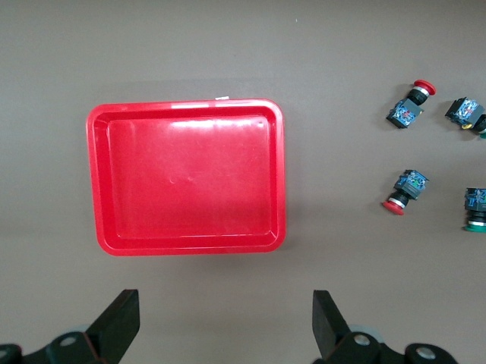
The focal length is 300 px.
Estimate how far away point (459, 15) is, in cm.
49.2
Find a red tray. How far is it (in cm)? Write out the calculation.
Pixel: (99, 181)
Opposite edges: (91, 180), (285, 174)
Span in pixels = √((285 - 91)² + (180 - 174)²) = 194 px
True span ≈ 33.0 cm
Depth = focal length × true span / span in pixels = 300 × 33.0 / 194 = 51.0 cm
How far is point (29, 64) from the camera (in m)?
0.501
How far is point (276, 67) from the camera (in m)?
0.502
